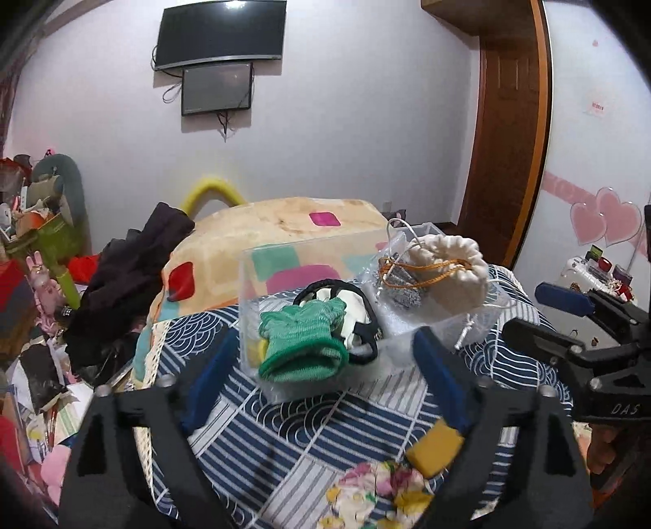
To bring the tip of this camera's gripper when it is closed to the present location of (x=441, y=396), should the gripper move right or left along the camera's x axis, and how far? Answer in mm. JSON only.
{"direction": "right", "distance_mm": 43}

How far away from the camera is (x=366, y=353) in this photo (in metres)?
0.162

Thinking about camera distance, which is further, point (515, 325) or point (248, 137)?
point (248, 137)

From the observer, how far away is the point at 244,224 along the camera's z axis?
66.7cm

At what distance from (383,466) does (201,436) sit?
160 mm

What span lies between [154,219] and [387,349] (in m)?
0.846

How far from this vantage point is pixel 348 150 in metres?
1.563

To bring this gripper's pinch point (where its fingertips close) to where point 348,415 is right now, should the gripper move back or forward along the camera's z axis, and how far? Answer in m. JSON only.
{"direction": "forward", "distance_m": 0.066}

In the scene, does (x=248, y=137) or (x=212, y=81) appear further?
(x=248, y=137)

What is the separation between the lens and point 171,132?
108.5 cm

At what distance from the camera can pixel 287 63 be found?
111.4cm

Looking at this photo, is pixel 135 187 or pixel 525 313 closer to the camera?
pixel 525 313

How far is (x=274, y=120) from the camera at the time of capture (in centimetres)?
129.3

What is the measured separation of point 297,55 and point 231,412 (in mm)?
1648

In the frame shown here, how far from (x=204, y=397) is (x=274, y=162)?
60.55 inches

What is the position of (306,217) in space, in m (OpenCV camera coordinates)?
(-0.064, -0.145, 0.794)

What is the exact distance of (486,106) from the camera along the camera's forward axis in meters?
1.534

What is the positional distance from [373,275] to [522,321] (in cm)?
18.6

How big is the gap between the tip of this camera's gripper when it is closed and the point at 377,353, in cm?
7.4

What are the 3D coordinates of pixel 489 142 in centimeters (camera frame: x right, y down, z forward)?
(140.6, -103.7, 163.3)

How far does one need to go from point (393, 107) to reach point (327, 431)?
187.4 centimetres

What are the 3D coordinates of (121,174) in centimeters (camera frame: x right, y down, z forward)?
(-122.6, -52.7, 105.4)

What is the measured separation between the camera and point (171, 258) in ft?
1.852

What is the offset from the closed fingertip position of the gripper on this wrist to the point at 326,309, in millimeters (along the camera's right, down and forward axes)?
(0, 4, 73)

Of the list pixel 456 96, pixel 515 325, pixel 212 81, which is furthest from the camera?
pixel 456 96

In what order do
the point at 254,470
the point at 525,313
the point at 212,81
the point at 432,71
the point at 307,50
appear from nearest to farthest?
the point at 254,470 < the point at 525,313 < the point at 212,81 < the point at 307,50 < the point at 432,71

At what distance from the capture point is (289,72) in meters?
1.152
